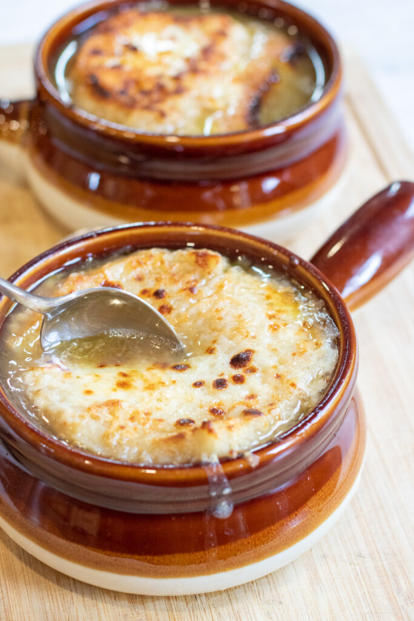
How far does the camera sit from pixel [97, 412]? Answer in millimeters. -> Roughly 346 millimeters.
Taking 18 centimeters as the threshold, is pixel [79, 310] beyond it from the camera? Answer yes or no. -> yes
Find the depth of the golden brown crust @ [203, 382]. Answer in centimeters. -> That's 36.4 centimeters.
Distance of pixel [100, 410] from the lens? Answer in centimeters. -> Looks like 34.7 centimeters.
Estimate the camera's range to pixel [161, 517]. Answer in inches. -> Estimated at 13.4 inches.
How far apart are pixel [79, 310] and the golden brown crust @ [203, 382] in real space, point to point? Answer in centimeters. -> It comes to 5.5 centimeters.
